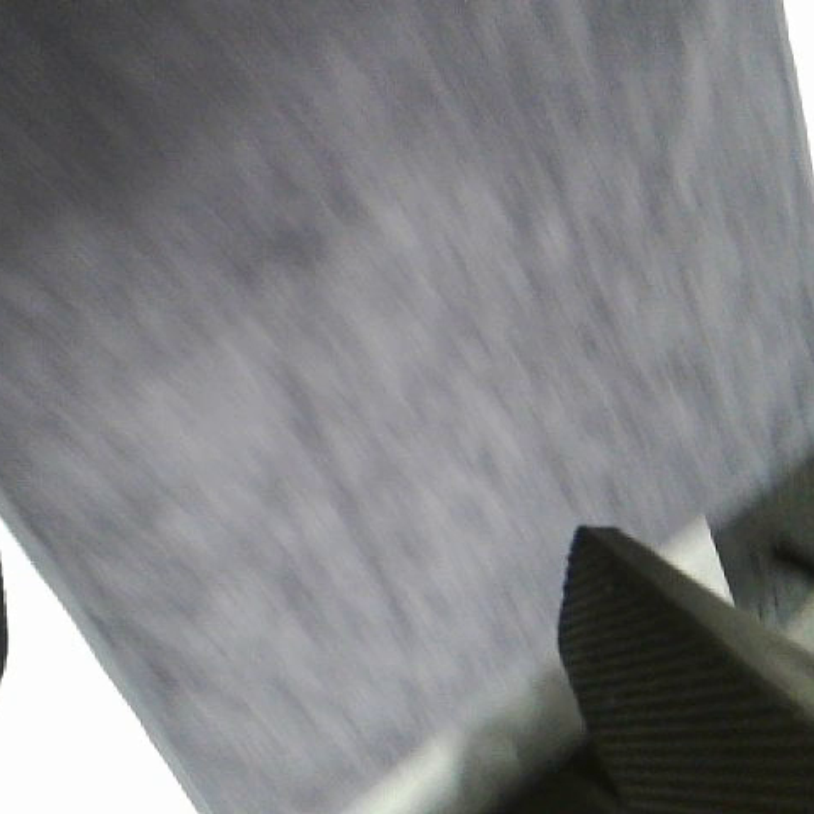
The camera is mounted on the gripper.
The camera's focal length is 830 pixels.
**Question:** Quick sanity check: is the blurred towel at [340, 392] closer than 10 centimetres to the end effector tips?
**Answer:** Nope

